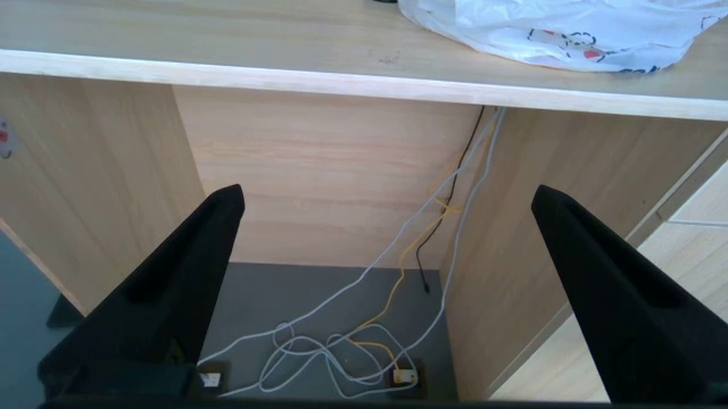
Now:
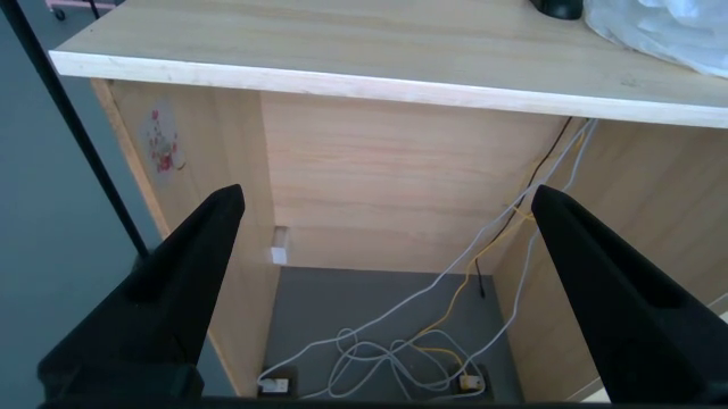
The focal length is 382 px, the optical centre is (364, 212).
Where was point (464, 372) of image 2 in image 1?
[395, 365]
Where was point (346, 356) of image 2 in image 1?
[280, 350]
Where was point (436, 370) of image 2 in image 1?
[370, 364]
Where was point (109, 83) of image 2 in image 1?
out of view
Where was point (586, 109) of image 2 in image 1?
[324, 85]
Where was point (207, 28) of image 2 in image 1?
out of view
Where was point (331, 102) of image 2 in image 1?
[242, 96]
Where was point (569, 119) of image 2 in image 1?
[482, 109]
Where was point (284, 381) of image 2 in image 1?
[216, 375]
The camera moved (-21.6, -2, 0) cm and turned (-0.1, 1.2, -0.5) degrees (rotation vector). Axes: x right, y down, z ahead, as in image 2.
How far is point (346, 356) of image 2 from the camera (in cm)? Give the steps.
Match in image 1: (280, 350)
Lens distortion: small
With the camera's turn undone = (280, 350) rotated by (0.1, -1.2, 0.5) degrees = (270, 349)
Parallax in x = 270 - 346 = -76 px
Pixels from centre = 270 - 364 = -94 px
Depth = (focal length * move right - pixels from centre * move ahead) / parallax = (382 * (-21.6) - (-94) * 0) / (-76) = (-8251.2 - 0) / (-76) = -8251.2 / (-76) = 108.6 cm
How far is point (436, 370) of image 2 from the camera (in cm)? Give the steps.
Match in image 1: (370, 364)
Lens distortion: small
With the camera's turn undone = (370, 364) rotated by (0.1, -1.2, 0.5) degrees = (361, 363)
Parallax in x = 361 - 436 = -75 px
Pixels from centre = 361 - 364 = -3 px
Depth = (focal length * move right - pixels from centre * move ahead) / parallax = (382 * (-21.6) - (-3) * 0) / (-75) = (-8251.2 - 0) / (-75) = -8251.2 / (-75) = 110.0 cm
